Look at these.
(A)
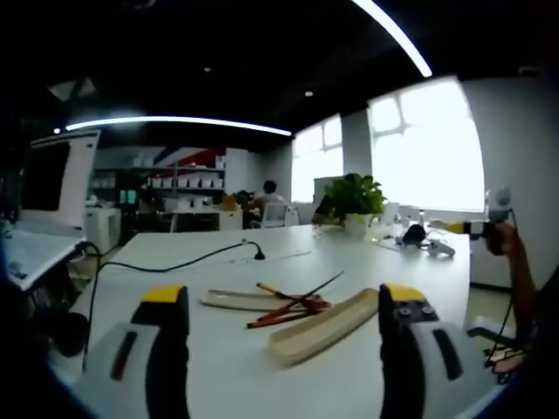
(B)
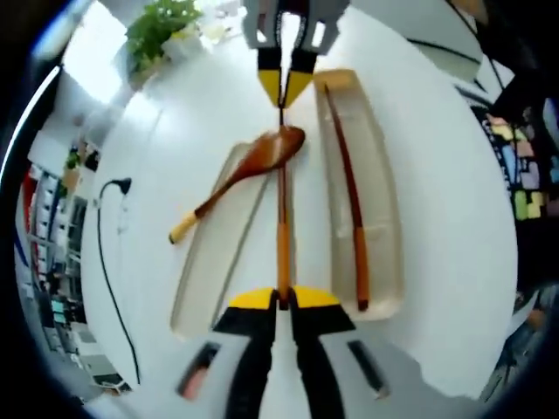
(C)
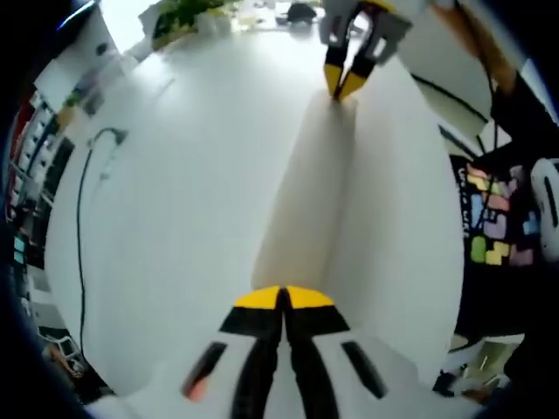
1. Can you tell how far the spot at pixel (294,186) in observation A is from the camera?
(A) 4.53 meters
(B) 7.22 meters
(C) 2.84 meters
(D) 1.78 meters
(A)
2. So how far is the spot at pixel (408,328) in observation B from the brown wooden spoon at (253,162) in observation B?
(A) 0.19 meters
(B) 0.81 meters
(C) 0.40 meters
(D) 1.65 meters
(A)
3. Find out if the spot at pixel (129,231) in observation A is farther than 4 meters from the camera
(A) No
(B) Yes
(A)
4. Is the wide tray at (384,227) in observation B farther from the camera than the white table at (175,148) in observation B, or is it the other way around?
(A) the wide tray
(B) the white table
(B)
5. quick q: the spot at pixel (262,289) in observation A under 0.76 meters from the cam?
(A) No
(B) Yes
(B)
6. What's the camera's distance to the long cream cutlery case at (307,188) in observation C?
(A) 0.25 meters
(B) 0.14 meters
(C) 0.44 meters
(B)
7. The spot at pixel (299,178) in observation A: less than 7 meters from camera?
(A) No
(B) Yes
(B)
